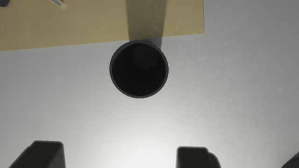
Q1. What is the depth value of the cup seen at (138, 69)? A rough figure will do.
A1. 15 in

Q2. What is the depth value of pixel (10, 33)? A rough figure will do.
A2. 15 in

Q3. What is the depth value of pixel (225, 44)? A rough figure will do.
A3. 15 in

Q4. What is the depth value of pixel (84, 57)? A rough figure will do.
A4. 15 in

